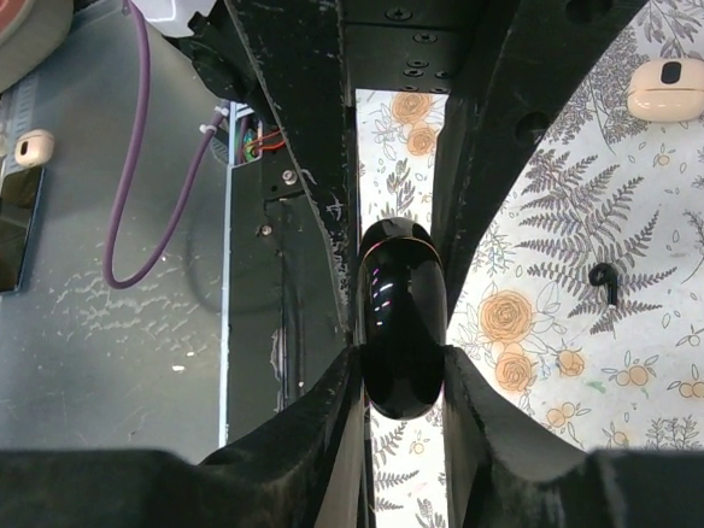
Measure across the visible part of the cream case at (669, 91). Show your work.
True size ≈ 4.4 cm
Opposite edges: (669, 59), (669, 122)
Apparent size = 122 - 59 = 63 px
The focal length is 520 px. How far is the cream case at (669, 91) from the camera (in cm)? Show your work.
Depth = focal length · true size / apparent size = 520 · 4.4 / 63 = 36.3 cm
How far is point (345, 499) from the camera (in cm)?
9.6
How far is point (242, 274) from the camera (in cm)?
48.5
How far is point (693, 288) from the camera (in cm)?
34.4
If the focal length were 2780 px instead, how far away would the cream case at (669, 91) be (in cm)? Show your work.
Depth = focal length · true size / apparent size = 2780 · 4.4 / 63 = 194.2 cm
